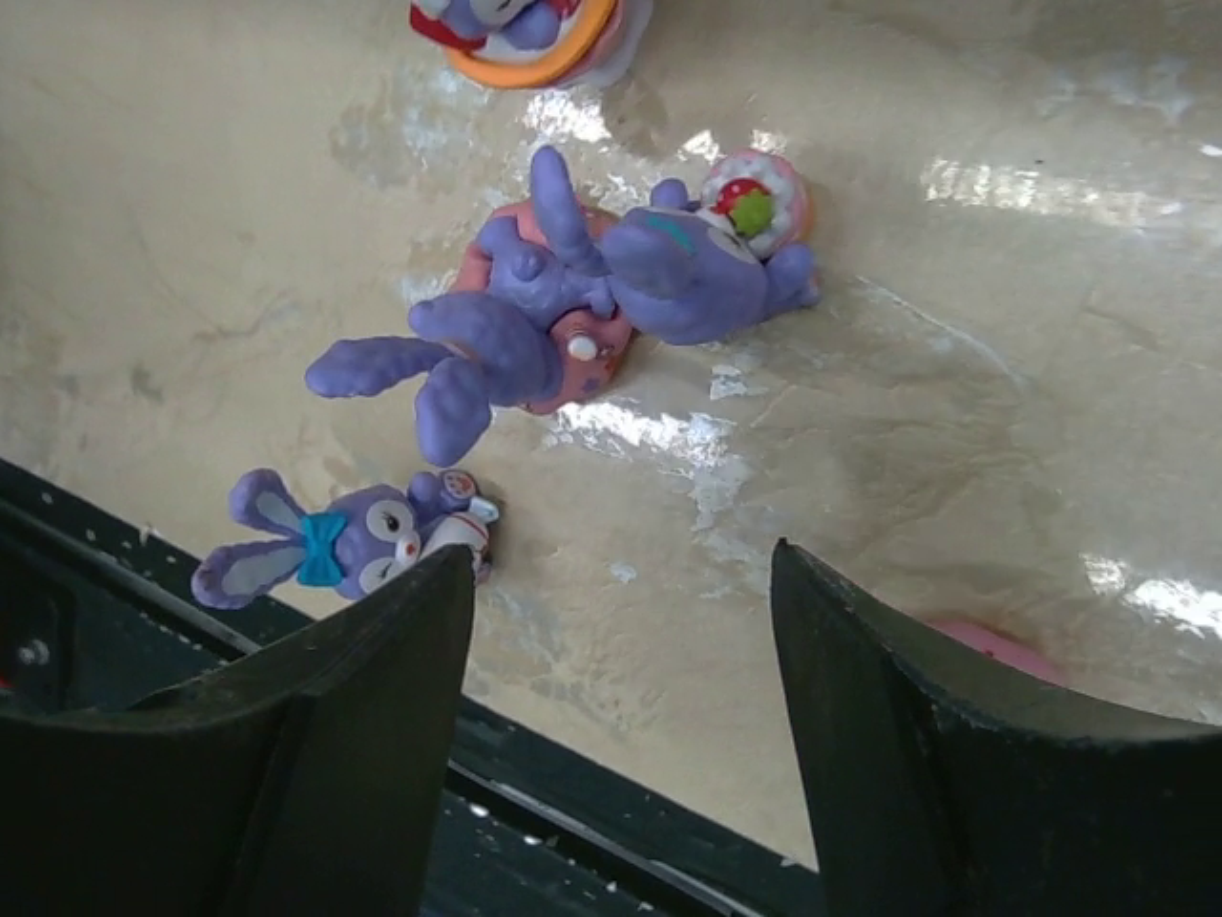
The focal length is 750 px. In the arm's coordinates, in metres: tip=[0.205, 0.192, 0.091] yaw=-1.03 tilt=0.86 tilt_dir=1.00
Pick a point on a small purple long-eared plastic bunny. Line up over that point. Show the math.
Small purple long-eared plastic bunny: at (375, 533)
Going straight down, the gripper lands at: (745, 500)
Error right in the image ≈ -0.098 m
Error up in the image ≈ -0.010 m
Image right, in the arm's axes = (cos(yaw), sin(yaw)) = (cos(-1.03), sin(-1.03)) = (0.515, -0.857)
Image up, in the arm's axes = (-sin(yaw), cos(yaw)) = (0.857, 0.515)
Move = error right × image right + error up × image up = -0.098 × (0.515, -0.857) + (-0.010) × (0.857, 0.515) = (-0.059, 0.079) m
New position = tip + move = (0.205, 0.192) + (-0.059, 0.079) = (0.146, 0.271) m
Distance to move = √((-0.059)² + 0.079²) = 0.099 m
Lined up before the move (within 0.02 m)? 0.099 ≥ 0.02, so no
